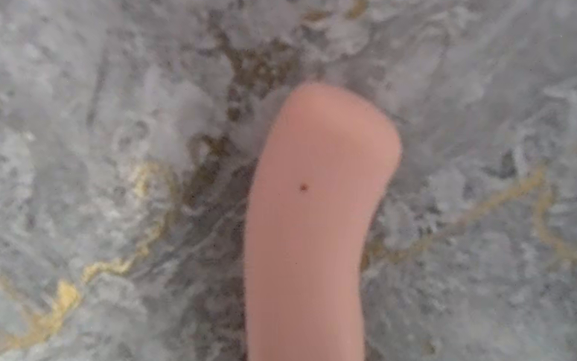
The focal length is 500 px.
> What distance is the spot at pixel (184, 167) from the camera at? Measure in inches. Answer in JSON.
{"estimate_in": 2.9}
> What distance is the spot at pixel (143, 2) from the camera at? Measure in inches. Answer in JSON.
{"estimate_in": 2.6}
> What distance is the spot at pixel (374, 71) from the camera at? Measure in inches. Answer in JSON.
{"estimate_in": 2.7}
> What distance is the spot at pixel (103, 190) from the camera at? Measure in inches. Answer in JSON.
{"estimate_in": 3.0}
> What distance is the spot at pixel (185, 17) from the camera at? Measure in inches. Answer in JSON.
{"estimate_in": 2.6}
> What distance is the spot at pixel (102, 167) from the camera at? Measure in inches. Answer in JSON.
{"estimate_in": 2.9}
> Along the viewing direction, how far away is the spot at pixel (42, 306)? Measure in inches. Answer in JSON.
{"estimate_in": 3.4}
